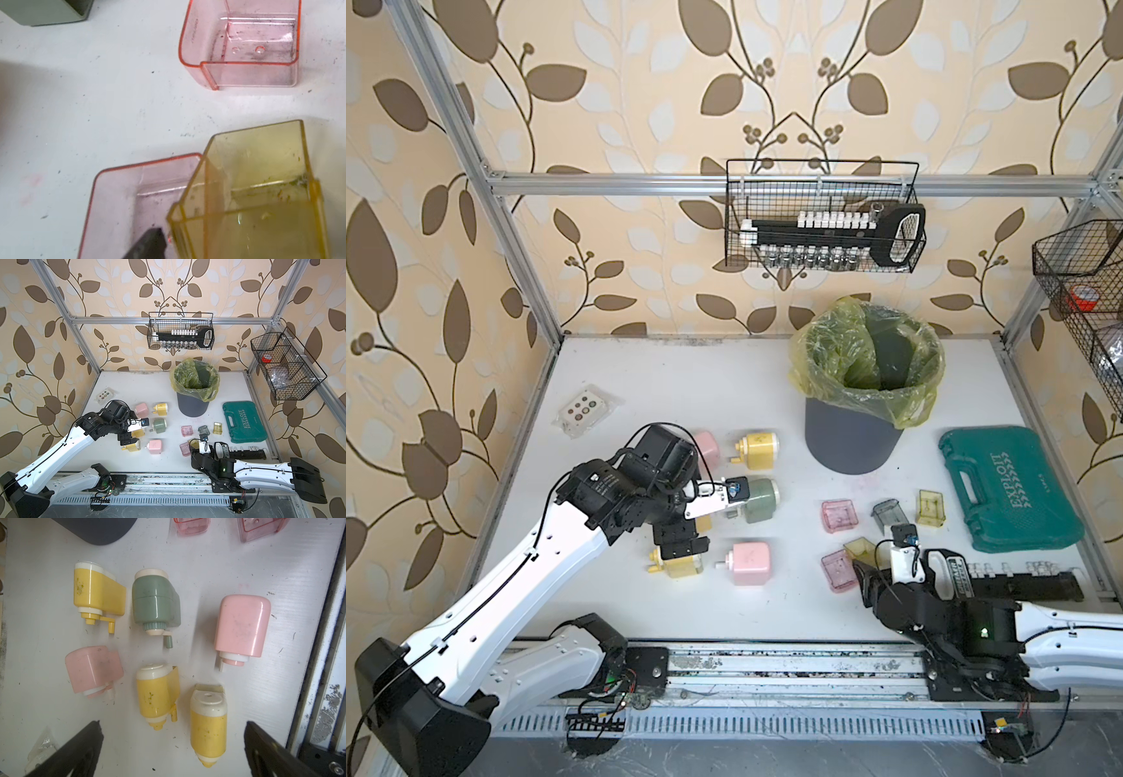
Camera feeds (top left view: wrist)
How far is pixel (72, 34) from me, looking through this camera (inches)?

It's roughly 9.8 inches from the lens.

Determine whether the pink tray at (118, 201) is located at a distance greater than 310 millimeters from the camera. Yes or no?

no

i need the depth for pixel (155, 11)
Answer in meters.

It's about 0.226 meters away.

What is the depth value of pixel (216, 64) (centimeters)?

Looks like 15.6 centimeters.

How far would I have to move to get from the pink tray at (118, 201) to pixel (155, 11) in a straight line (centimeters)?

Roughly 11.9 centimeters.

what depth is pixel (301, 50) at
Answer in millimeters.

Around 168 millimeters.

